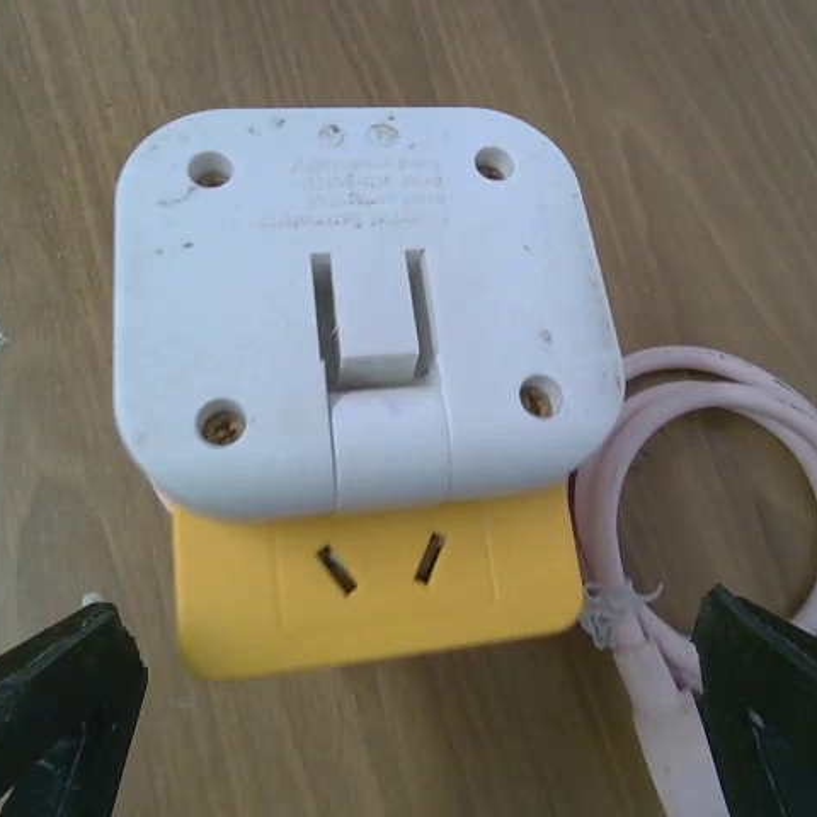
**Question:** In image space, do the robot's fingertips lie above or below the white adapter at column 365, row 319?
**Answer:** In the shot, the robot's fingertips are below the white adapter at column 365, row 319.

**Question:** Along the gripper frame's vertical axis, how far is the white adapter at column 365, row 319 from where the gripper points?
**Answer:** It's 0.045 m up in the gripper's frame.

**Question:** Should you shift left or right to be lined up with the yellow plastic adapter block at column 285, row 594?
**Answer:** Confirmed: left.

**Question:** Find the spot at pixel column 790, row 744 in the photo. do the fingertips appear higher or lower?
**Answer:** The fingertips are higher in the photo.

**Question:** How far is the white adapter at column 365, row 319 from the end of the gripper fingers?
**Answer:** 0.046 m, roughly.

